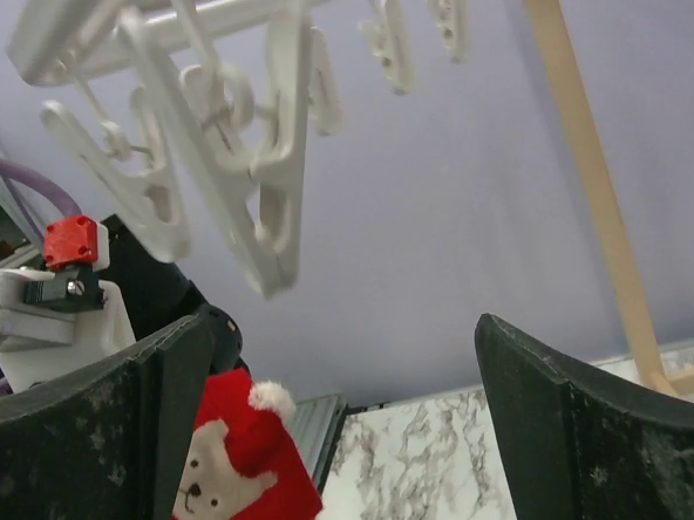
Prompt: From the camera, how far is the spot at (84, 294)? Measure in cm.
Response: About 18.3 cm.

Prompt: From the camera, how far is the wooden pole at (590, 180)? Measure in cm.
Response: About 40.8 cm.

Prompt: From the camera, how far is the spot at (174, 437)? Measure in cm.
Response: About 11.9 cm.

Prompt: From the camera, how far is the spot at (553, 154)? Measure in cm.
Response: About 52.8 cm.

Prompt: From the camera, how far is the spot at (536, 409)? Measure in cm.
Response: About 9.8 cm.

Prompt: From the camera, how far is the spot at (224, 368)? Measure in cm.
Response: About 28.3 cm.

